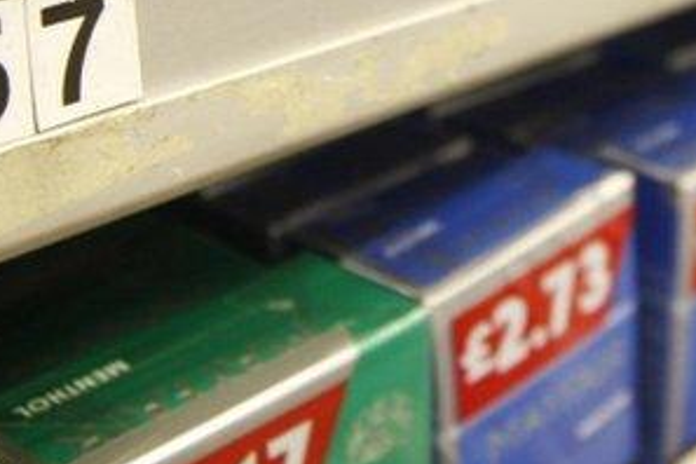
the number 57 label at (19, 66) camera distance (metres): 0.203
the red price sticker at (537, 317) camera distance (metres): 0.281
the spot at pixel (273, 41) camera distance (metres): 0.225
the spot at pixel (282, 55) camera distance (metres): 0.226
